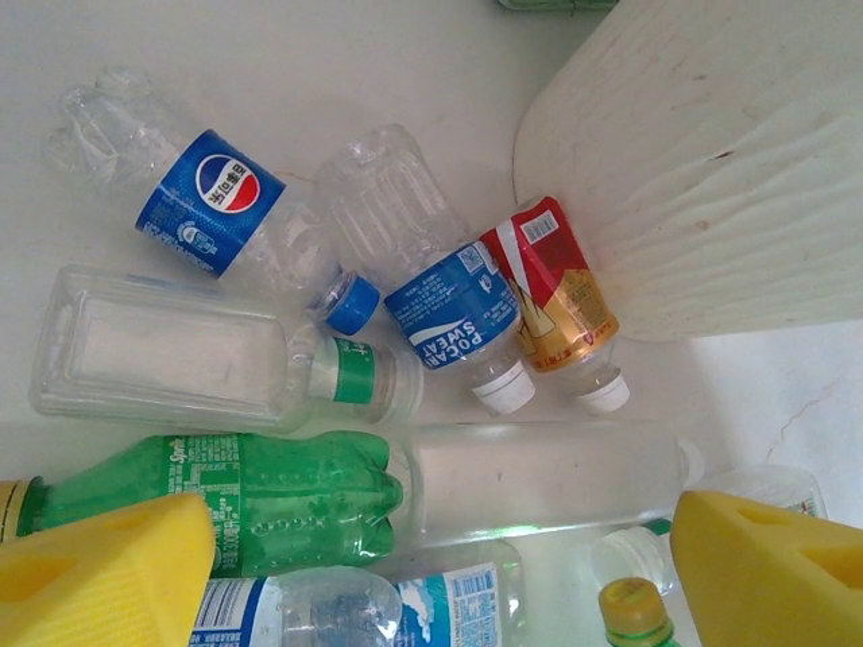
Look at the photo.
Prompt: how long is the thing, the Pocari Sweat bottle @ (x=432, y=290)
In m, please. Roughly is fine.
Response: The object referred to as the Pocari Sweat bottle @ (x=432, y=290) is roughly 0.16 metres long.

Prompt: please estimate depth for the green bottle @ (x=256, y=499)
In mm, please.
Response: The distance between the lens and the green bottle @ (x=256, y=499) is 207 millimetres.

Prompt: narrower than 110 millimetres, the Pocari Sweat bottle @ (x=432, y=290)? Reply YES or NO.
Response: YES

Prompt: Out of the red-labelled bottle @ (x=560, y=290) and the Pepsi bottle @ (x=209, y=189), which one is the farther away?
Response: When the red-labelled bottle @ (x=560, y=290) and the Pepsi bottle @ (x=209, y=189) are compared by camera distance, the farther is the red-labelled bottle.

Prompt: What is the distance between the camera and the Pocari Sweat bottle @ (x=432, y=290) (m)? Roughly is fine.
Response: The camera is separated from the Pocari Sweat bottle @ (x=432, y=290) by 0.26 metres.

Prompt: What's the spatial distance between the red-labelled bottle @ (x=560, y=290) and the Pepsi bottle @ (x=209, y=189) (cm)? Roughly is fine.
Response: The segment joining the red-labelled bottle @ (x=560, y=290) and the Pepsi bottle @ (x=209, y=189) has a length of 18 centimetres.

